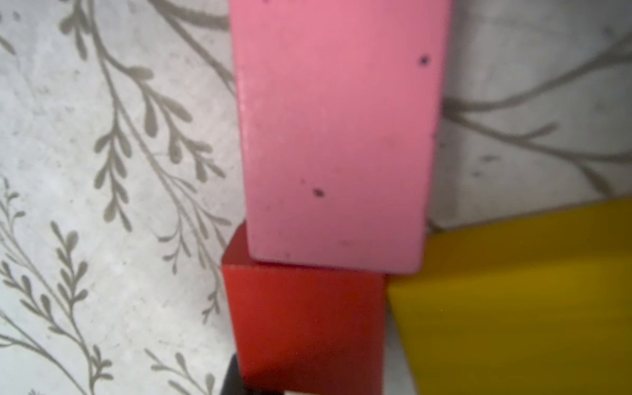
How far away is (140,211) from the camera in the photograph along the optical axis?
7.9cm

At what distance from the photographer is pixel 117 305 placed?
0.093 m

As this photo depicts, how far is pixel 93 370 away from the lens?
0.350 feet

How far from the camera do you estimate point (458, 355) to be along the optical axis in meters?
0.069

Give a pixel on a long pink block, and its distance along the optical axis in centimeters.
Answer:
(339,53), 4.7 centimeters

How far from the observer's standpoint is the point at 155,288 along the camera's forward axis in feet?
0.292

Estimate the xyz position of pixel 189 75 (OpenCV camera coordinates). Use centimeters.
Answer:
(-2.5, -2.2, 6.4)

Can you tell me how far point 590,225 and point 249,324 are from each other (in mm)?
60

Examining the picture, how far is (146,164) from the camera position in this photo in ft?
0.241

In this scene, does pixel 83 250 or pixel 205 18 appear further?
pixel 83 250

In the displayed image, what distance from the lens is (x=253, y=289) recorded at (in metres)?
0.067

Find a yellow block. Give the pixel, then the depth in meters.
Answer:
[586,297], 0.062 meters

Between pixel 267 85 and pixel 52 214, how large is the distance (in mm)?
72

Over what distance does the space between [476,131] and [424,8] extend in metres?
0.027

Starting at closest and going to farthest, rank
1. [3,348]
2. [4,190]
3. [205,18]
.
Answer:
[205,18]
[4,190]
[3,348]

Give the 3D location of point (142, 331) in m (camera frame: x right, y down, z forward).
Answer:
(-0.050, 0.035, 0.096)

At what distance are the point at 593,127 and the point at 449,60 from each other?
0.025 m

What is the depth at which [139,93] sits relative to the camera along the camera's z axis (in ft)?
0.218

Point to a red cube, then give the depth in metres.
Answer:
[306,330], 0.070 metres

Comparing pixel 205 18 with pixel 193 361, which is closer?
pixel 205 18
